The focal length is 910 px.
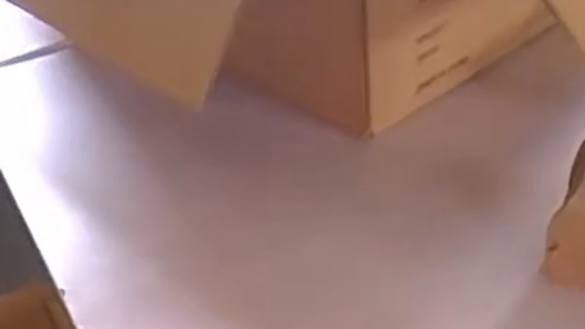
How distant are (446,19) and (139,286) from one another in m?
0.255

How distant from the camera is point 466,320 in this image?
44.9 centimetres

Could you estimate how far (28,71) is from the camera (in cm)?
70.1

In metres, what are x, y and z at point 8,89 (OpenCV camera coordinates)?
(-0.217, -0.057, 0.692)

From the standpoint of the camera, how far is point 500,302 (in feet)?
1.502

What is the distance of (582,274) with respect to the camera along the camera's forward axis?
0.452 meters

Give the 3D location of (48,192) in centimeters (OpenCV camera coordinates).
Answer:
(-15.3, 1.7, 56.5)

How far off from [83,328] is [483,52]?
0.334 metres

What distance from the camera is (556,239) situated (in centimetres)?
44.8

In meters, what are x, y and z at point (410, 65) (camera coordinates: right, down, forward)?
(0.074, -0.062, 0.581)

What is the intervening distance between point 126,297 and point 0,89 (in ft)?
0.922

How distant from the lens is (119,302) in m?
0.480

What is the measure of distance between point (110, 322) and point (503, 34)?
343 mm

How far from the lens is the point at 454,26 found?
0.591 m

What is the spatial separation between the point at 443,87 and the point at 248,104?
133 mm

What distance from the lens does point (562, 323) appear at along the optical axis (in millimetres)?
440

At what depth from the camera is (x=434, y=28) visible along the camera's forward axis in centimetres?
57.8

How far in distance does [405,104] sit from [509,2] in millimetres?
106
